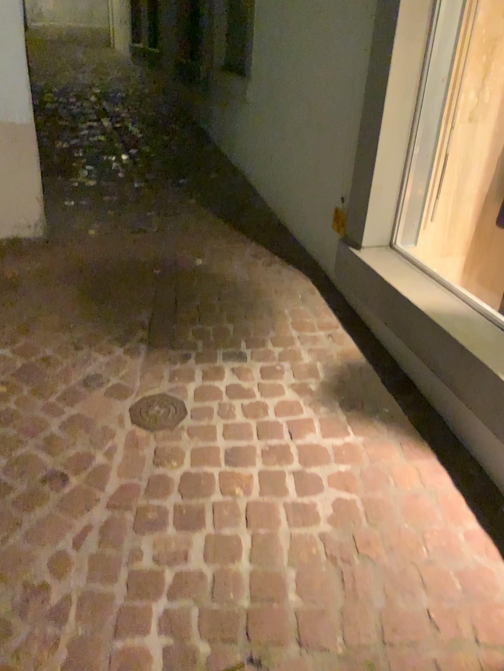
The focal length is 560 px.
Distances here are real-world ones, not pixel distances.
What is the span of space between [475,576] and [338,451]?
20.6 inches

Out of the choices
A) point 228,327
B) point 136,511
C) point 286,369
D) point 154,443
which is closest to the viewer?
point 136,511

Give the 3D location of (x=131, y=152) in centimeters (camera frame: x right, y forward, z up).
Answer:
(-98, 455, 144)

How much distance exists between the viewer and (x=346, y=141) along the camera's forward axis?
2.56 meters

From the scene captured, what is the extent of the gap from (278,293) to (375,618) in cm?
159

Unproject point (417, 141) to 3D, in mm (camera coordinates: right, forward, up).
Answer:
(705, 2361, 792)

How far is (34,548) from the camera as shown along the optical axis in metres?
1.42

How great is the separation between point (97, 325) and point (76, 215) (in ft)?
4.11

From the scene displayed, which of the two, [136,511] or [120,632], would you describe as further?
[136,511]

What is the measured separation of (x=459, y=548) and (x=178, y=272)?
1821mm

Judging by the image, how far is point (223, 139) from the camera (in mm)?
4652

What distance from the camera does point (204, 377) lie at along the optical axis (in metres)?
2.10

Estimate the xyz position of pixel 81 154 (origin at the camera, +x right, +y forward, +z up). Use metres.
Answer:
(-1.33, 4.37, 1.36)

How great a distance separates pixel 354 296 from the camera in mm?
2570

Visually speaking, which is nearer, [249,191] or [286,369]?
[286,369]

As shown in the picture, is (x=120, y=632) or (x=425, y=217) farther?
(x=425, y=217)

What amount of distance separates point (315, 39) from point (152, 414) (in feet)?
6.64

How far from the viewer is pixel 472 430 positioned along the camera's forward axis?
70.0 inches

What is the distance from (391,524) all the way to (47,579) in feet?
2.99

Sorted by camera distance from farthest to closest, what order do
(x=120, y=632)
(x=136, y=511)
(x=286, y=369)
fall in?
(x=286, y=369)
(x=136, y=511)
(x=120, y=632)

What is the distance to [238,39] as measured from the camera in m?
4.09

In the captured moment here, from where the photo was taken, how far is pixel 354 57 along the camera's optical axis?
2.42 m

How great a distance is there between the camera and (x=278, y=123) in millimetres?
3383
